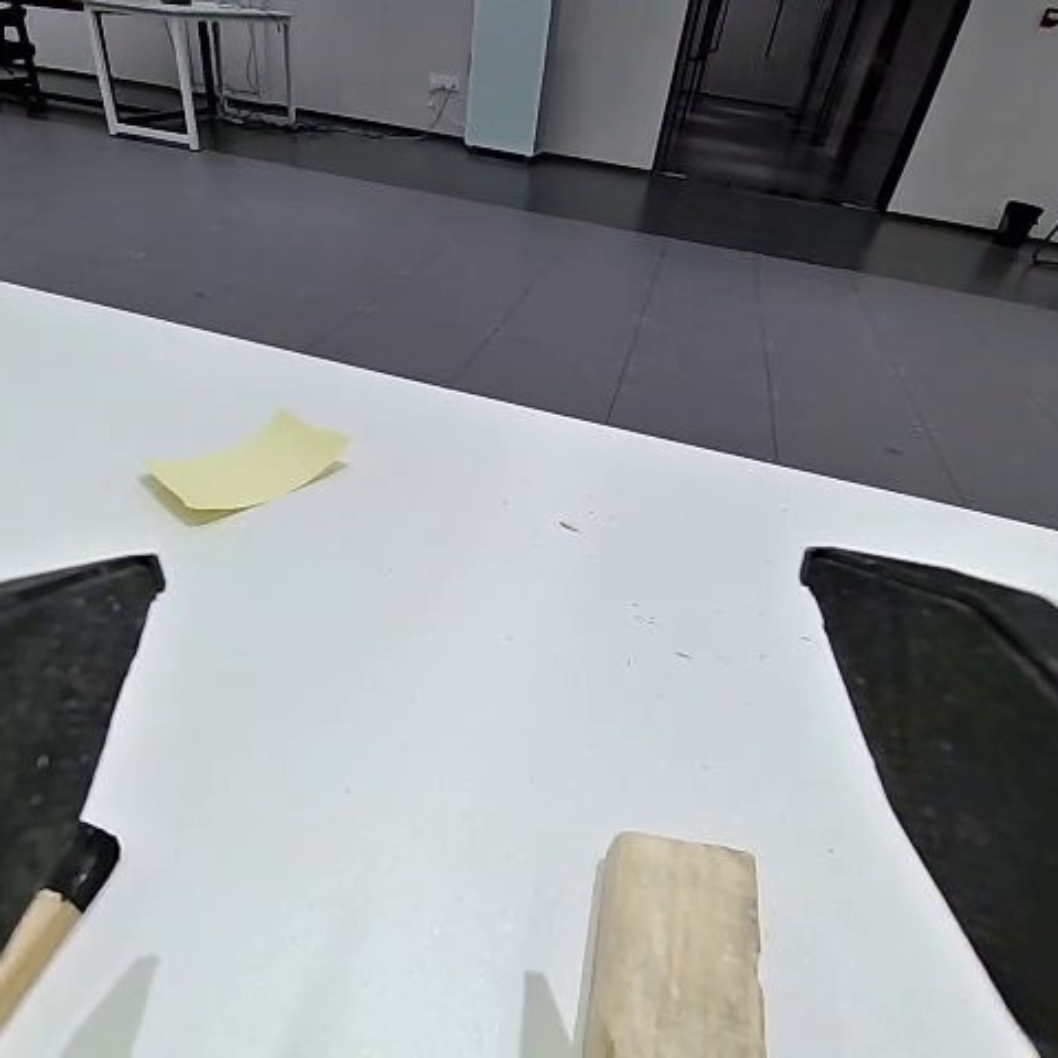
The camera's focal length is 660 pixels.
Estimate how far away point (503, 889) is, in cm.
18.6
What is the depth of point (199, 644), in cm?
24.4
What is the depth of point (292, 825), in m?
0.194
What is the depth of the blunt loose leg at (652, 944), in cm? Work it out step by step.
True span ≈ 4.3 cm
Opposite edges: (587, 944), (759, 944)
Span in the image = 759 − 587 = 172 px
Depth = focal length × true span / span in the image = 660 × 4.3 / 172 = 16.5 cm
